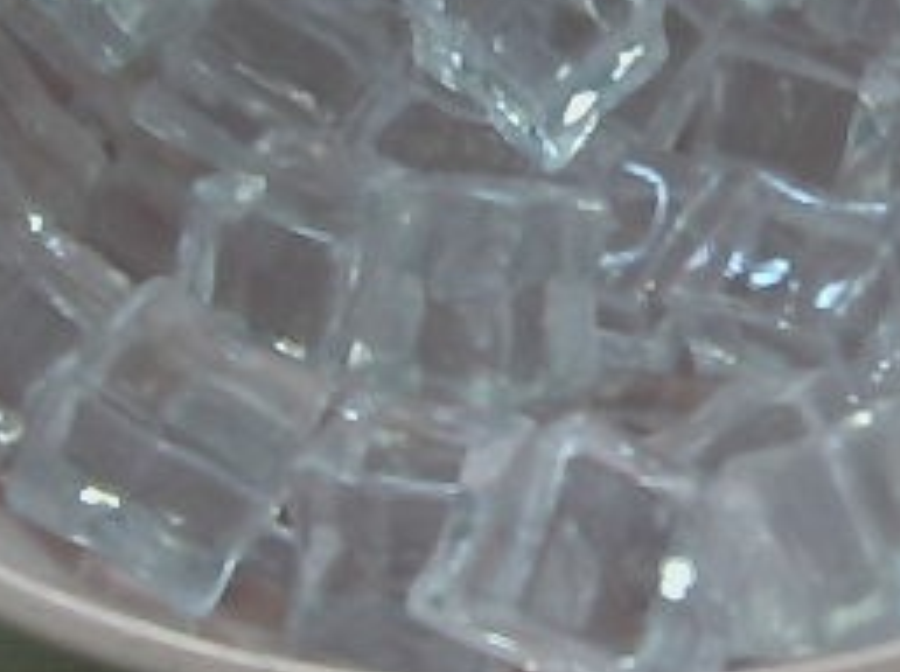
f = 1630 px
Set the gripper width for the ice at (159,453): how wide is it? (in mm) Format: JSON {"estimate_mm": 27}
